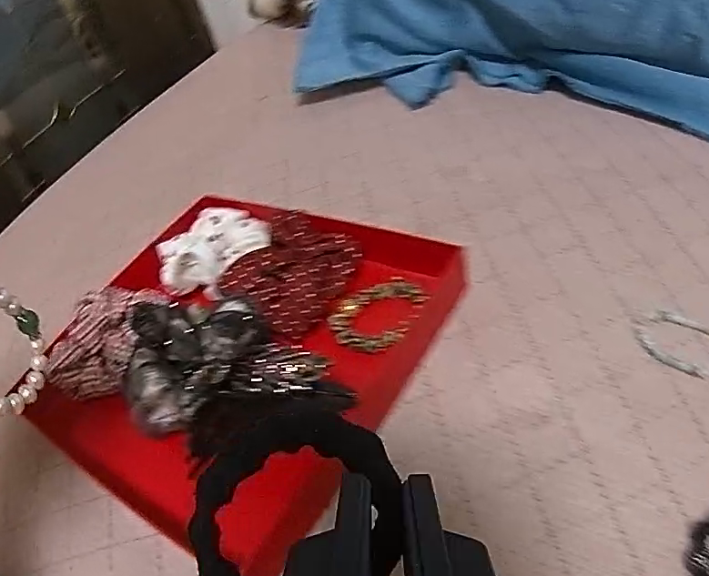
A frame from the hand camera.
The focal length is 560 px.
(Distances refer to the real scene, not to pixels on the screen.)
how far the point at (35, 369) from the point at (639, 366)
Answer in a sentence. The 3D distance between the point at (35, 369) and the point at (639, 366) comes to 0.321 meters.
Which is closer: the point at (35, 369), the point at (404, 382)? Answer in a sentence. From the camera's viewpoint, the closer of the point at (35, 369) and the point at (404, 382) is the point at (35, 369).
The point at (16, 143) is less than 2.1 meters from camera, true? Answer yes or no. yes
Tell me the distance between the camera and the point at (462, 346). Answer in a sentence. The point at (462, 346) appears at a camera distance of 0.331 meters.
